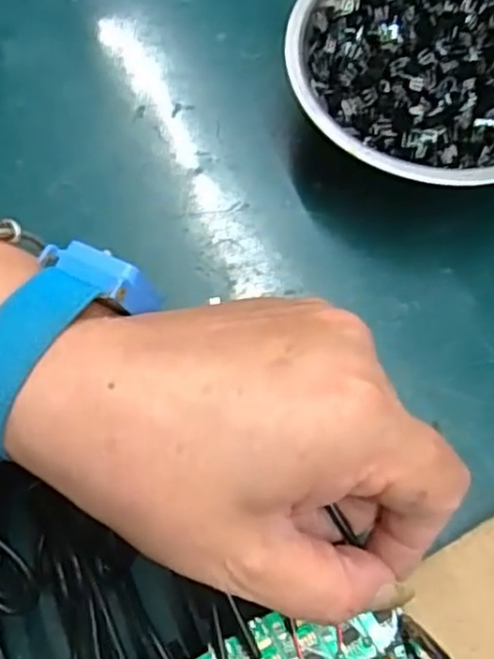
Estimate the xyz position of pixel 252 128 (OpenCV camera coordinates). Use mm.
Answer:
(2, -92, 330)

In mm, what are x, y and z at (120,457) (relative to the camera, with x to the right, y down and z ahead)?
(-30, 31, 166)

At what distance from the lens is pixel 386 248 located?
0.31m

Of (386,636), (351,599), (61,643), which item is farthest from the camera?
(61,643)

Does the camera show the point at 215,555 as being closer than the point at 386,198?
Yes

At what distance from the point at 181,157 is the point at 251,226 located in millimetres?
49

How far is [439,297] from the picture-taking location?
0.30 m

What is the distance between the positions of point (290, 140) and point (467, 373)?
132mm

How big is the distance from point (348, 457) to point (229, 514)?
3.2cm

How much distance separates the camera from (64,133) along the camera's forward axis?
33.4 cm

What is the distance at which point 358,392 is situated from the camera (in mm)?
164

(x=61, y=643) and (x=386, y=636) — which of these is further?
(x=61, y=643)

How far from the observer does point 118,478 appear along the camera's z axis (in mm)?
168

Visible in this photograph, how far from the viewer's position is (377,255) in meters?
0.30

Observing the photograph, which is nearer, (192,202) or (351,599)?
(351,599)

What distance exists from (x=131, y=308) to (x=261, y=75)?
7.35 inches

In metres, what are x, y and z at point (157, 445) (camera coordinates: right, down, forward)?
(-0.021, 0.027, 0.164)

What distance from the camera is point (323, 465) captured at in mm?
161

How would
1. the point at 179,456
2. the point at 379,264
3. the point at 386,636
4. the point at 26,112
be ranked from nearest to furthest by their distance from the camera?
1. the point at 179,456
2. the point at 386,636
3. the point at 379,264
4. the point at 26,112

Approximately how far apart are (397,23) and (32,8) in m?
0.18

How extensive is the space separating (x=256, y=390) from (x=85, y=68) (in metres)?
0.24

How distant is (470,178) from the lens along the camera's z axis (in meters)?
0.27

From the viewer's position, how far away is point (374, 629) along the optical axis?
209 mm
